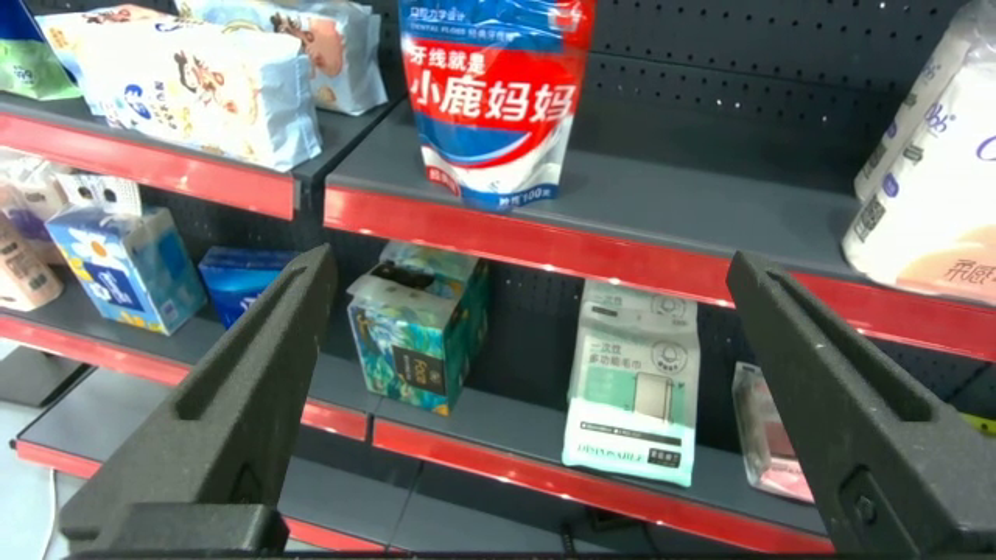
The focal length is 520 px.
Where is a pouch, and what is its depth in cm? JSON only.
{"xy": [498, 94], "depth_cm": 38.9}
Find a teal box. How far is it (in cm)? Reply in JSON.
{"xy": [414, 318], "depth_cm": 61.6}
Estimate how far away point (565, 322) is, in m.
0.871
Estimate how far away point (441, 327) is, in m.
0.611
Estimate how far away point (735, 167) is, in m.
0.527
